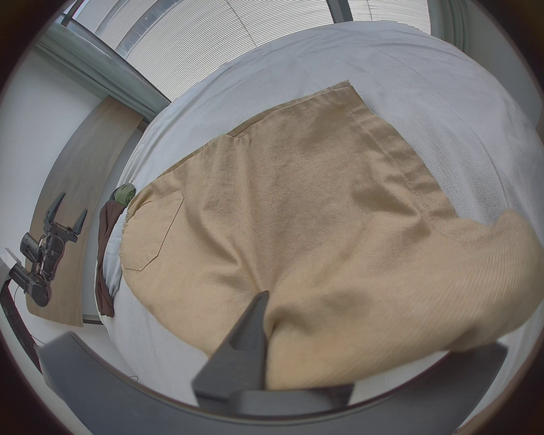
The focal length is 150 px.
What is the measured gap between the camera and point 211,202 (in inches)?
6.12

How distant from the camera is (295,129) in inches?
5.90

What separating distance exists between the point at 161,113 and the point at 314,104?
1.216m

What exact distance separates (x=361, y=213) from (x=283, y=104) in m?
0.181

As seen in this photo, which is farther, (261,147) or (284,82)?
(284,82)

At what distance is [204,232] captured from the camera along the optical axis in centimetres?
14.5

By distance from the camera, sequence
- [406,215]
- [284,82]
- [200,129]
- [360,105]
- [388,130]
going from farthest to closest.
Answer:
1. [200,129]
2. [284,82]
3. [360,105]
4. [388,130]
5. [406,215]

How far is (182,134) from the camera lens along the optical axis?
32.3cm

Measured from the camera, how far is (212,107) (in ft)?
0.994

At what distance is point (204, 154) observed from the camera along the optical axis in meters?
0.205

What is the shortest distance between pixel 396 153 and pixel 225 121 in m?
0.273

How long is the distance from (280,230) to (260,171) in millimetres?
71

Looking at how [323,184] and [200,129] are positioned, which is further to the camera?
[200,129]

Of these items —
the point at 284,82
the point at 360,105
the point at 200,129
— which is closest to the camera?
the point at 360,105

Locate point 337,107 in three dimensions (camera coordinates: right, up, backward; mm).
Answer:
(78, 129, -138)

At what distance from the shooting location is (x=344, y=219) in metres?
0.108

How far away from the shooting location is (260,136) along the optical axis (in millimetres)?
171

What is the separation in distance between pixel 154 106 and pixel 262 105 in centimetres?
125.6

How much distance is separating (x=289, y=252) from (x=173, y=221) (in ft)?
0.562

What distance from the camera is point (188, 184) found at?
0.198 metres

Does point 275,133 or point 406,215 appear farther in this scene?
point 275,133

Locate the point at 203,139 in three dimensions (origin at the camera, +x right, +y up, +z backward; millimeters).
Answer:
(-134, 154, -253)

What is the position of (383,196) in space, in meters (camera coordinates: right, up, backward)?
(0.087, 0.017, -0.095)
